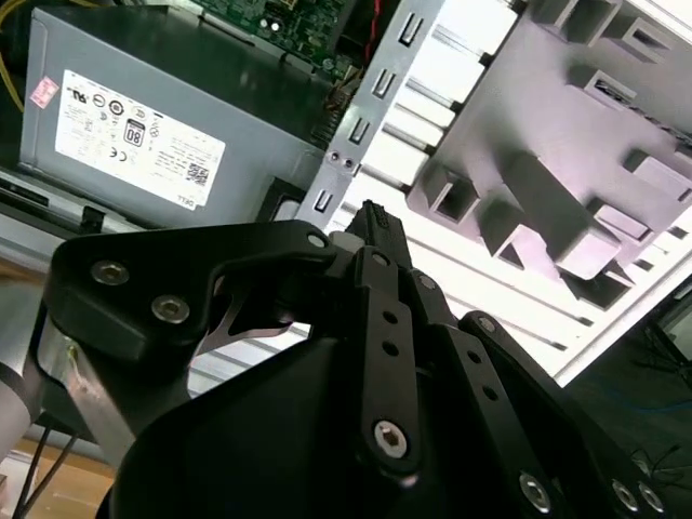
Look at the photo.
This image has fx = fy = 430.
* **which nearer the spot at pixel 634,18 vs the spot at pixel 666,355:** the spot at pixel 634,18
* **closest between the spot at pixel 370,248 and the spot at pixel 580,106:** the spot at pixel 370,248
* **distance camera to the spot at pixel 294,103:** 24.6 cm
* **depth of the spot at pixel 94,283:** 7.3 cm
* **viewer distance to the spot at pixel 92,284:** 7.3 cm
